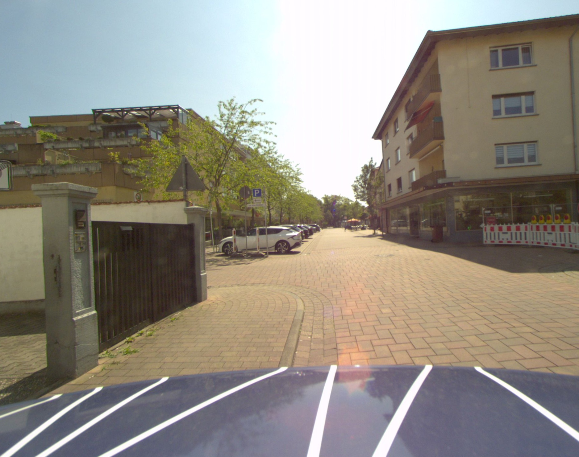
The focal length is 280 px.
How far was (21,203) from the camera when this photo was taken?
3069 millimetres

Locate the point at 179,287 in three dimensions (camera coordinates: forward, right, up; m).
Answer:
(5.43, -1.89, -1.06)

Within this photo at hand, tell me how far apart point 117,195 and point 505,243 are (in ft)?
71.5

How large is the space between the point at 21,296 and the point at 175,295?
330cm

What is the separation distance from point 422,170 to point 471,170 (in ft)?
16.4

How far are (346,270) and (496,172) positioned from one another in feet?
39.7

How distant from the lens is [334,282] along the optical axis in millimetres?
7524

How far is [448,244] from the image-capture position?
14536 mm

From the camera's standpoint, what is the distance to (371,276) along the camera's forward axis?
7772mm

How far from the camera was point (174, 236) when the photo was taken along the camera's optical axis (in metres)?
5.55

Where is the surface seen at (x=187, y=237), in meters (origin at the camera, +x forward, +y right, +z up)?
(5.81, -1.88, -0.17)

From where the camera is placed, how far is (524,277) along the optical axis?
20.5ft

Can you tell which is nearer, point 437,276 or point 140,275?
point 140,275

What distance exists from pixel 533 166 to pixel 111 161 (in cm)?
2799

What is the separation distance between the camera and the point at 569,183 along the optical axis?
13259 mm

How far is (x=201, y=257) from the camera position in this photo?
6.05m

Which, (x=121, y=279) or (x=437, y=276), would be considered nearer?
(x=121, y=279)

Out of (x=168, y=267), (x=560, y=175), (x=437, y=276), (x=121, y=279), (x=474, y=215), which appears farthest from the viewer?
(x=474, y=215)

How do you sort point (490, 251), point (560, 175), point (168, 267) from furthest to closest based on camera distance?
point (560, 175), point (490, 251), point (168, 267)

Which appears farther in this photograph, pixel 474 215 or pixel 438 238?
pixel 474 215

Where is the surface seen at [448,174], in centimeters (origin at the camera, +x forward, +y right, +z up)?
(1496, 933, 310)

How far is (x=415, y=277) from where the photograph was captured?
23.3 feet

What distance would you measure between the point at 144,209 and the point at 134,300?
7.40ft
